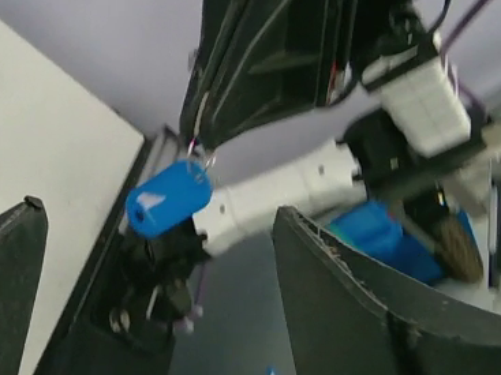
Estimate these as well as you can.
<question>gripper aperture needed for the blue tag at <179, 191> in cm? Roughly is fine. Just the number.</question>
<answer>2</answer>
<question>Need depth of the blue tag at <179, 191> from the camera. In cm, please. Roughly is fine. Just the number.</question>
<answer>21</answer>
